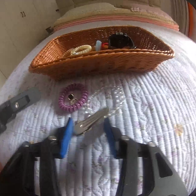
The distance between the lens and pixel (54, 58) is 20.8 centimeters.
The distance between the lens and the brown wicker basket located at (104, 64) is 15.0 centimeters.
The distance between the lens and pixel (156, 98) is 13.3 centimeters.
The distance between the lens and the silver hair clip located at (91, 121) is 12.2 centimeters.
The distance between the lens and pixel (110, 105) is 13.9 centimeters.
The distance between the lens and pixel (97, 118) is 12.5 centimeters.
